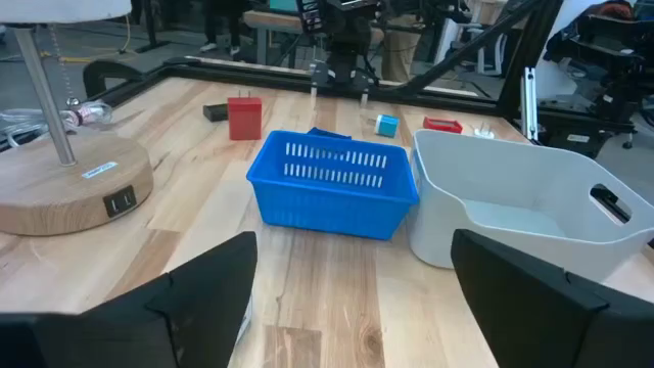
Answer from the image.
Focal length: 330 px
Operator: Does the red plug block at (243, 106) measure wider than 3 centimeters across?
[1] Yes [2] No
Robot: 1
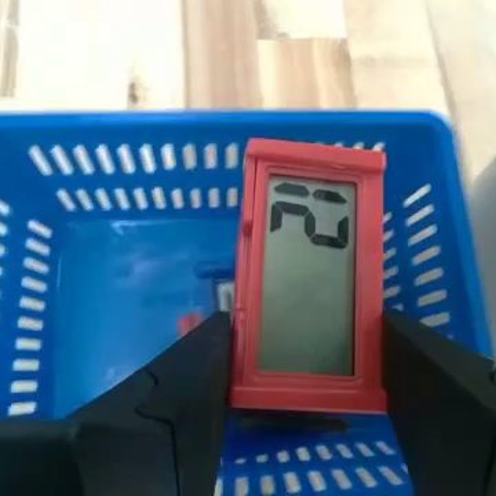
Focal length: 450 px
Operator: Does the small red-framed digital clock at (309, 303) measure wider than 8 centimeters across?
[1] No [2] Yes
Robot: 1
